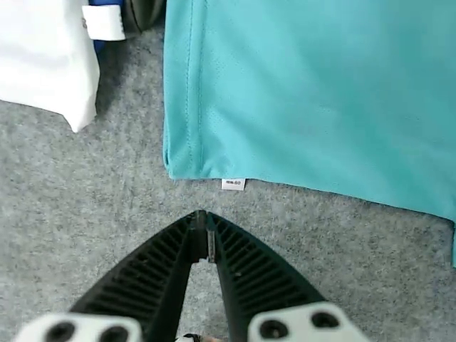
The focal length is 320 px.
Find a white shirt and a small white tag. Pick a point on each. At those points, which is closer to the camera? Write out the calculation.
White shirt: pixel (43, 58), depth ≈ 15.4 cm
Small white tag: pixel (233, 185), depth ≈ 20.1 cm
Depths: 15.4 < 20.1
Closer: white shirt
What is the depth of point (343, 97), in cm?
18.1
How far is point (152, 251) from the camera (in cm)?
10.5
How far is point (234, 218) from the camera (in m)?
0.209
